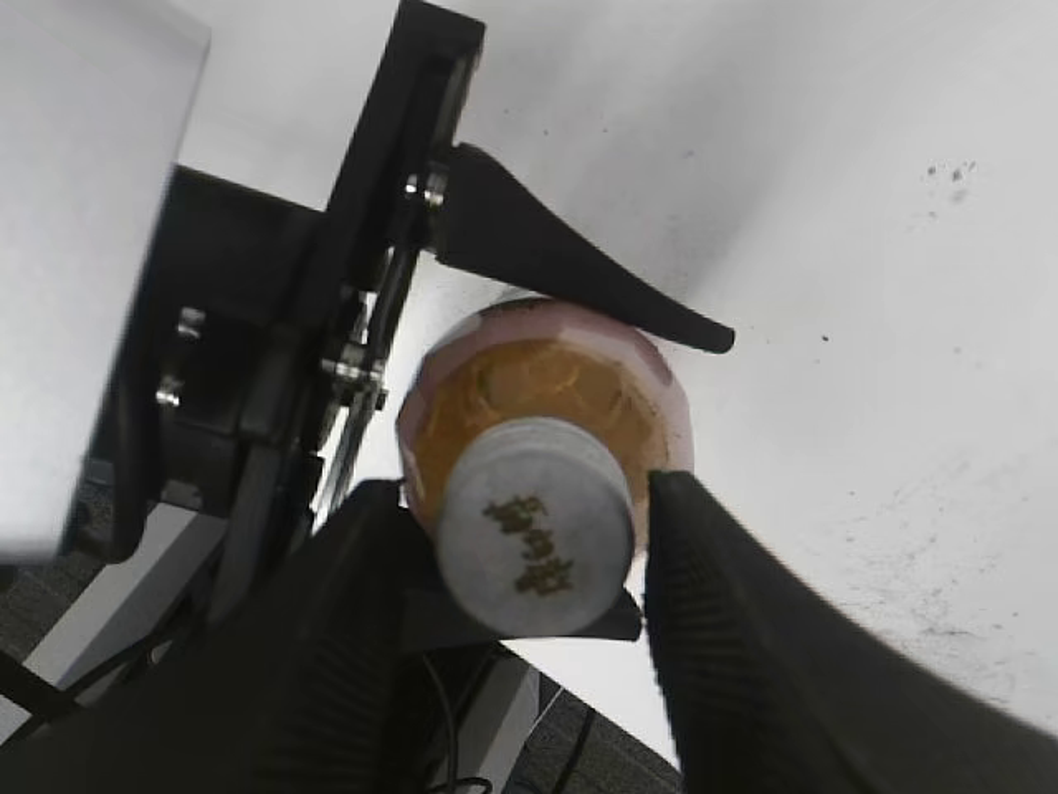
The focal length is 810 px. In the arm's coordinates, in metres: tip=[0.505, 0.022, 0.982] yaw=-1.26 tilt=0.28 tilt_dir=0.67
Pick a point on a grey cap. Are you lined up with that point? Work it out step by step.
Grey cap: at (534, 525)
Where the gripper would land: (524, 536)
Error right in the picture ≈ 0.002 m
Error up in the picture ≈ 0.006 m
Picture right, in the arm's axes = (cos(yaw), sin(yaw)) = (cos(-1.26), sin(-1.26)) = (0.306, -0.952)
Picture up, in the arm's axes = (-sin(yaw), cos(yaw)) = (0.952, 0.306)
Move = error right * picture right + error up * picture up = 0.002 * (0.306, -0.952) + 0.006 * (0.952, 0.306) = (0.006, 0.000) m
New position = tip + move = (0.505, 0.022) + (0.006, 0.000) = (0.511, 0.022) m
Length of the move = sqrt(0.006^2 + 0.000^2) = 0.006 m
Lined up (within 0.02 m)? 0.006 < 0.02, so yes
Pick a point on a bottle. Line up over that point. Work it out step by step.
Bottle: at (513, 406)
Where the gripper would land: (524, 536)
Error right in the picture ≈ -0.005 m
Error up in the picture ≈ 0.014 m
Picture right, in the arm's axes = (cos(yaw), sin(yaw)) = (cos(-1.26), sin(-1.26)) = (0.306, -0.952)
Picture up, in the arm's axes = (-sin(yaw), cos(yaw)) = (0.952, 0.306)
Move = error right * picture right + error up * picture up = -0.005 * (0.306, -0.952) + 0.014 * (0.952, 0.306) = (0.012, 0.009) m
New position = tip + move = (0.505, 0.022) + (0.012, 0.009) = (0.517, 0.031) m
Length of the move = sqrt(0.012^2 + 0.009^2) = 0.015 m
Lined up already (within 0.02 m)? 0.015 < 0.02, so yes
